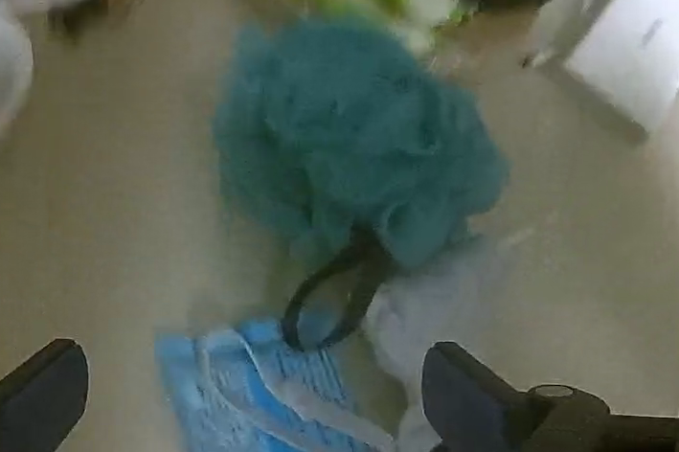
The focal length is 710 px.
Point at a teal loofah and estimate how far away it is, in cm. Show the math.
Location: (333, 133)
Opposite edges: (233, 63), (464, 230)
Size in pixels = √((464 - 233)² + (230 - 63)²) = 285 px
Real size ≈ 12.0 cm
Distance from the camera = focal length × real size / size in pixels = 710 × 12.0 / 285 = 29.9 cm
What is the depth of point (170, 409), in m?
0.291
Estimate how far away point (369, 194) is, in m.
0.271
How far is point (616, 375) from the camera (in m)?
0.335
